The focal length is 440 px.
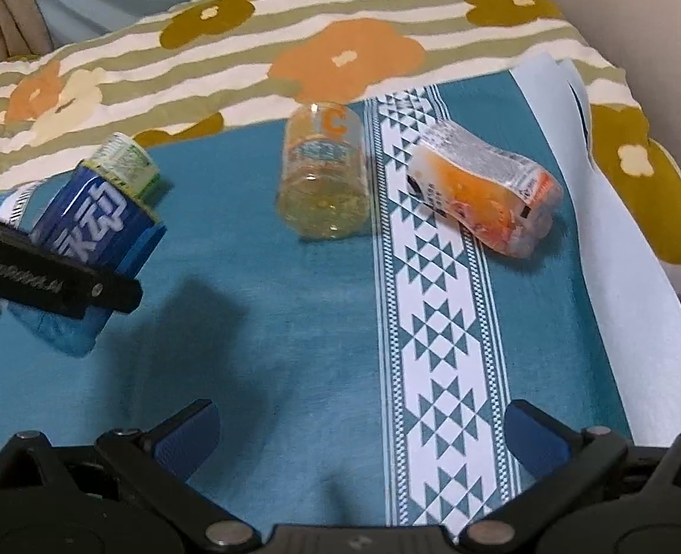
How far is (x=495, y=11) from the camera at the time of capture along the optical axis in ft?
2.432

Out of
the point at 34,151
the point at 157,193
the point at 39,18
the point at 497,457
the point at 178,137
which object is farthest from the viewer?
the point at 39,18

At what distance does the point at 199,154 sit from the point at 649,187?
0.472 m

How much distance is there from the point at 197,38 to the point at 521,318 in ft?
3.159

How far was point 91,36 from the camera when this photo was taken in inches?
51.16

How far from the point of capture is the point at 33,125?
0.906 m

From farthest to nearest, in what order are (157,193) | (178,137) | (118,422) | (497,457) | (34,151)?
(34,151) → (178,137) → (157,193) → (118,422) → (497,457)

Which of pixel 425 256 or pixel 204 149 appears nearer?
pixel 425 256

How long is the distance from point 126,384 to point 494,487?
0.237 m

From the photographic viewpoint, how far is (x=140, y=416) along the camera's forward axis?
0.255 m

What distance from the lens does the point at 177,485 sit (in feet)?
0.221

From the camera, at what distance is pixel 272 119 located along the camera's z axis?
678 mm

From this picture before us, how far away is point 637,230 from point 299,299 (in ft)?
0.663

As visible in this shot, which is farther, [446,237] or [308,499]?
[446,237]

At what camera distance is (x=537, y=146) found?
311 mm

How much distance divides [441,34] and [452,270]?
649 millimetres

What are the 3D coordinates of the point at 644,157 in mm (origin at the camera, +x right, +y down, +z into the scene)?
(352, -146, 417)

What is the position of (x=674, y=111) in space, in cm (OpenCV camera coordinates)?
(61.5, -32.1, 61.2)

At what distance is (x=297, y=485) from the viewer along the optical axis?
218mm

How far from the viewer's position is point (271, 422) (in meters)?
0.240

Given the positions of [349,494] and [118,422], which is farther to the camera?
[118,422]

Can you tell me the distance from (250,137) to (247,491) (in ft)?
0.944

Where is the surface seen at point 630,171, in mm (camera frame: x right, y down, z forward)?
(320, -123, 410)
